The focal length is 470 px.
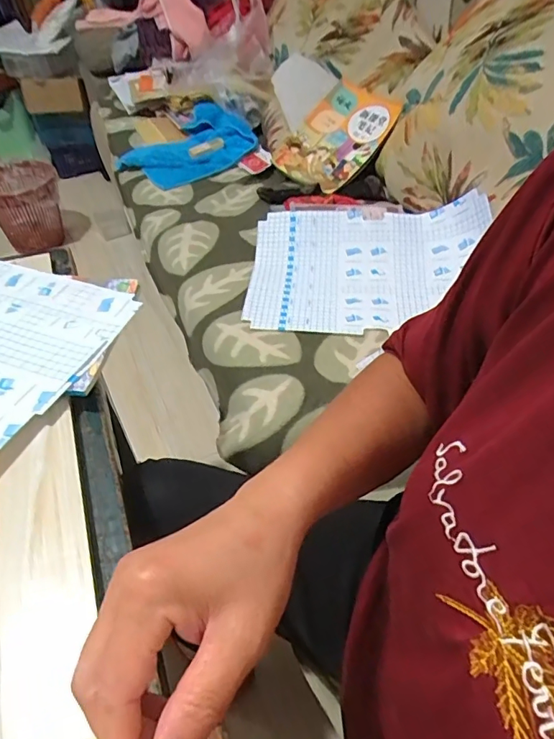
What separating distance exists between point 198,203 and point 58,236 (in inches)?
37.89

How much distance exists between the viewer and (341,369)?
69.3 centimetres

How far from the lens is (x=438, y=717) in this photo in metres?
0.219

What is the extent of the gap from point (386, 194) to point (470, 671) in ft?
3.227

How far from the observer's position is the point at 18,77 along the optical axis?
6.381 feet

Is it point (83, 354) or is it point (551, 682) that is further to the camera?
point (83, 354)

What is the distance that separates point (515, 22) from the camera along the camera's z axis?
878mm

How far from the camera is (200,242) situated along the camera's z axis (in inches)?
37.09

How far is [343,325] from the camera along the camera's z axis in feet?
2.471

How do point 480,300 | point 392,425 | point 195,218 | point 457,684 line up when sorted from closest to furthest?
point 457,684
point 480,300
point 392,425
point 195,218

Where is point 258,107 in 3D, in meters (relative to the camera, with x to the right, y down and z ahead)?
(-0.050, -0.682, 1.275)

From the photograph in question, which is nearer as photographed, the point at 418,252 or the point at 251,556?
the point at 251,556

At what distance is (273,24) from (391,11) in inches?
13.69

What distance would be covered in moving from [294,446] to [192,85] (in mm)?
1297

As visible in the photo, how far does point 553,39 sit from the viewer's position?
79.9 centimetres

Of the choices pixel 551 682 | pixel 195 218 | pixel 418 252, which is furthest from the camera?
pixel 195 218

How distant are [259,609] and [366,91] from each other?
1223 millimetres

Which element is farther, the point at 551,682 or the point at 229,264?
the point at 229,264

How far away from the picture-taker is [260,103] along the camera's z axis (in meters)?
1.280

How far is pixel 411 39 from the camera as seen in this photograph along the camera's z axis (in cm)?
115.6

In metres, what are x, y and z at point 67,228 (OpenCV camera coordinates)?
(-0.835, -0.560, 1.894)

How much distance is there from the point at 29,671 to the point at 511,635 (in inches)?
10.92

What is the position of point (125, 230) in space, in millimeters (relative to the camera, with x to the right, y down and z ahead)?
(-572, -521, 1794)
